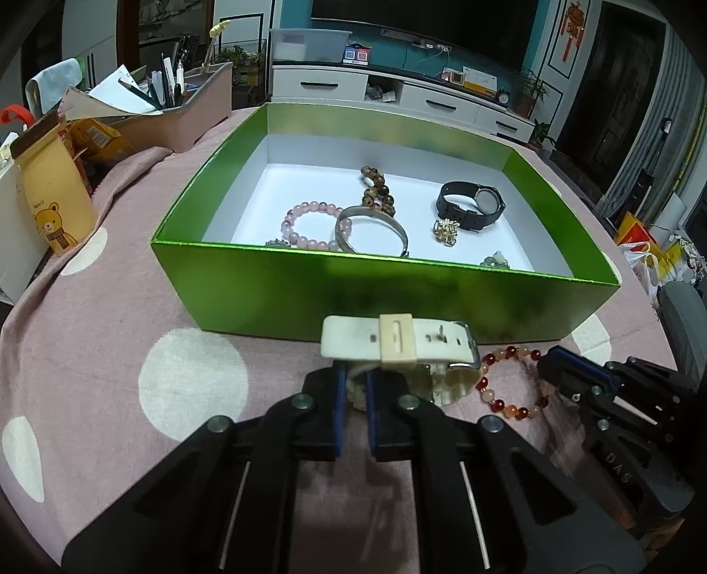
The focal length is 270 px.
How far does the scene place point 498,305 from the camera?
12.5cm

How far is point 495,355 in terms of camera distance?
158 millimetres

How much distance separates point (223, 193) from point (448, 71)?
2192 millimetres

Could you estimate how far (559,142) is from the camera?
195.5cm

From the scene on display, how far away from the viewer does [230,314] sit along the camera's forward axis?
0.128 m

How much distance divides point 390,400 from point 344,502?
2.87 inches

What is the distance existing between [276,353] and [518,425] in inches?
6.17

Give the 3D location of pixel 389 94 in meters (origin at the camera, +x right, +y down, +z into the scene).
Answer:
(0.249, -1.261, 1.528)

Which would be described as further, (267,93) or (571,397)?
(267,93)

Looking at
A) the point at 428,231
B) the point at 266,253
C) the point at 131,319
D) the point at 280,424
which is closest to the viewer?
the point at 280,424

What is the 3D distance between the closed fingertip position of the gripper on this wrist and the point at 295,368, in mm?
36

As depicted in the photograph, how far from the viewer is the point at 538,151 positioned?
1.934 m

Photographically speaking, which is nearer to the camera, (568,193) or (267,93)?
(568,193)

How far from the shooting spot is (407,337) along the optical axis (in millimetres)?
98

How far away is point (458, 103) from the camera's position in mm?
1512

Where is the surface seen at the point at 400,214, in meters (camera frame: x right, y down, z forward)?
(0.043, -0.059, 0.239)

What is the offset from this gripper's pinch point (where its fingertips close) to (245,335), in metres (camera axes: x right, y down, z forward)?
(-0.063, -0.002, 0.019)

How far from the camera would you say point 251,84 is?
4.508ft

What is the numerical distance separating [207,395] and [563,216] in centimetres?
29.2

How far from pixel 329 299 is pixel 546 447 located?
0.566 ft

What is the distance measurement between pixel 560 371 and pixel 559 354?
0.011 m

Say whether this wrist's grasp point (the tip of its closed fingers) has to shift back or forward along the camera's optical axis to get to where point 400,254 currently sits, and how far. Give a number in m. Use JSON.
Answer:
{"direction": "forward", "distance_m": 0.076}

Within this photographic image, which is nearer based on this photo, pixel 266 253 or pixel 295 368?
pixel 266 253

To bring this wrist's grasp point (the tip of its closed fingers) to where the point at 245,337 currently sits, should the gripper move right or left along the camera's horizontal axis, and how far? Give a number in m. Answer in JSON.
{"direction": "left", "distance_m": 0.063}

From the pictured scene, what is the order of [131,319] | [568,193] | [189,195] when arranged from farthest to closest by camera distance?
[568,193] → [131,319] → [189,195]

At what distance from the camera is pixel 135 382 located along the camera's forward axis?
11.3 centimetres

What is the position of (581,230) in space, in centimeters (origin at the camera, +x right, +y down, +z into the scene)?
(18.4, -4.0, 15.8)
